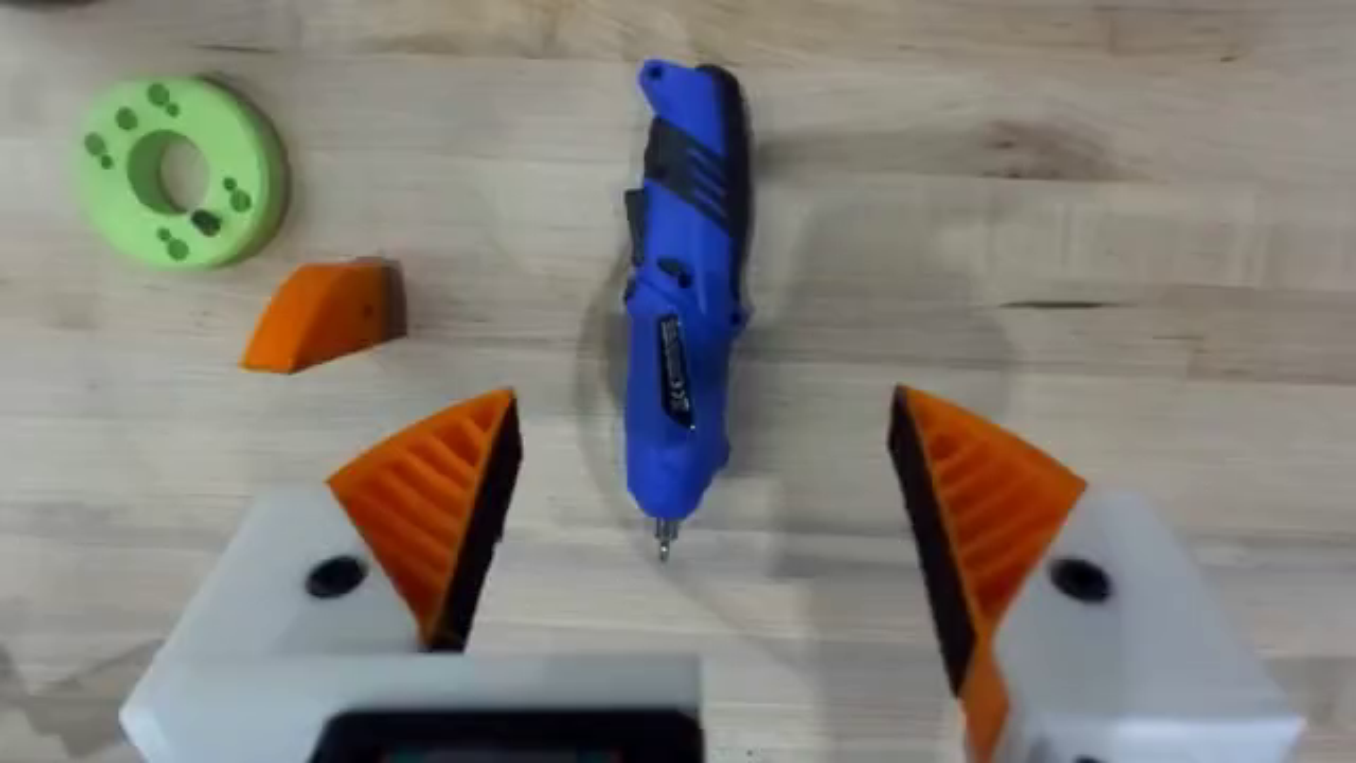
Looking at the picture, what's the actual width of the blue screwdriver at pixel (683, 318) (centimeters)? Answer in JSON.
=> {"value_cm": 5.3}
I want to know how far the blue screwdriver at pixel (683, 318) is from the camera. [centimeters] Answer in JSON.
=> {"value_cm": 33.5}
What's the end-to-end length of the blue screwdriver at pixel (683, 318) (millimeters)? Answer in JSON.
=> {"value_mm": 199}
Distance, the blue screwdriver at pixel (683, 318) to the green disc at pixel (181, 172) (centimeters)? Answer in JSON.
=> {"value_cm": 25.3}
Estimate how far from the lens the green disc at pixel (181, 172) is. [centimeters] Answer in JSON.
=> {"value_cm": 36.9}
